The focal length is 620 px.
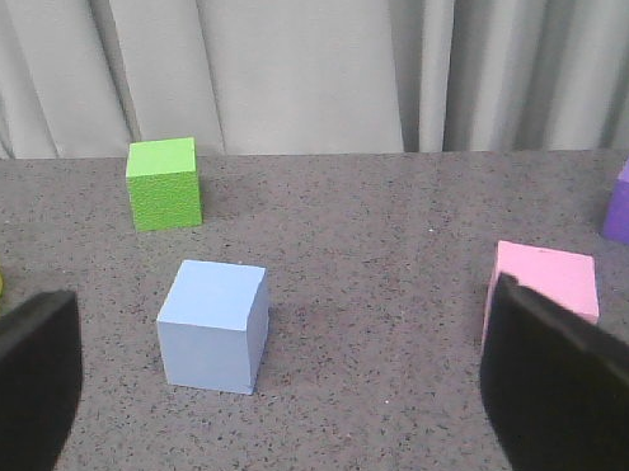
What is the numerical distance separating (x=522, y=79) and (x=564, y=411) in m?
0.644

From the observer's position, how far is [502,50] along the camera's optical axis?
0.631 meters

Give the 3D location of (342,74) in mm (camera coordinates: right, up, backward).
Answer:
(29, 164, -627)

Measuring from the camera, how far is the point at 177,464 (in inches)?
15.20

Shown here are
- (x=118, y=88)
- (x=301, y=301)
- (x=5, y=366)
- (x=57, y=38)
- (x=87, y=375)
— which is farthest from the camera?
(x=118, y=88)

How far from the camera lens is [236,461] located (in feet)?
1.274

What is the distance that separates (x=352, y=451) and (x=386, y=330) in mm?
103

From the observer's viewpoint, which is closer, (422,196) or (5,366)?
(5,366)

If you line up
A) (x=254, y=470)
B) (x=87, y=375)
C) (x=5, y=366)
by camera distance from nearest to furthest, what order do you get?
(x=5, y=366), (x=254, y=470), (x=87, y=375)

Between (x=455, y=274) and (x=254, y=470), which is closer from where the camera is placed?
(x=254, y=470)

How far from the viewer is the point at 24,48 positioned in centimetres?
58.5

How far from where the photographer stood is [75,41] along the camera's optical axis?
0.585 meters

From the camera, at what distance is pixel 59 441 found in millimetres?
95

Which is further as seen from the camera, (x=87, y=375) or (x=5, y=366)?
(x=87, y=375)

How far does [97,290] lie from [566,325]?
0.469m

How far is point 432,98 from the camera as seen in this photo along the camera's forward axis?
0.654m

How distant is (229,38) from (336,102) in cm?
12.8

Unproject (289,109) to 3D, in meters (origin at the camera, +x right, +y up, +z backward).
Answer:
(-0.027, 0.134, -0.657)

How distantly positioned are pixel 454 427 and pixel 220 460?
0.146 meters

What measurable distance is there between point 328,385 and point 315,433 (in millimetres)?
38

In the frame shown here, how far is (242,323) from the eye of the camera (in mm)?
393

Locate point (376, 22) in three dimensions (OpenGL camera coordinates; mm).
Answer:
(61, 207, -595)

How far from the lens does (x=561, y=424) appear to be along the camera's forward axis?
0.290 feet
